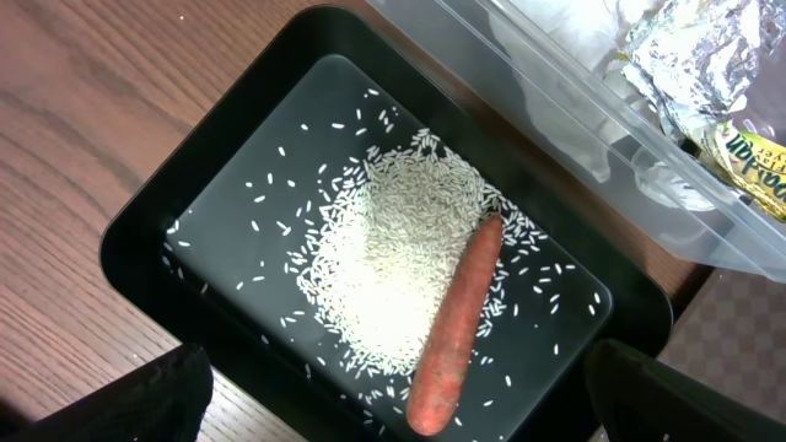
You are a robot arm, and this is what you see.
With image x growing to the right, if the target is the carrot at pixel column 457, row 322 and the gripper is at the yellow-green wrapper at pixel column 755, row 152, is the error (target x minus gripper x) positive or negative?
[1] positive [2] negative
2
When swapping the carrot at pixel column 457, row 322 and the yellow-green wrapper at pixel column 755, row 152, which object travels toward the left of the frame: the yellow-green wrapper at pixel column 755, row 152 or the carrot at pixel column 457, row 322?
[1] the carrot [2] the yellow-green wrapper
2
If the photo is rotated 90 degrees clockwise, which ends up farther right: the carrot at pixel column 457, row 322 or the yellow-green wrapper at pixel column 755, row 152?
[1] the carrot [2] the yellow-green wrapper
2
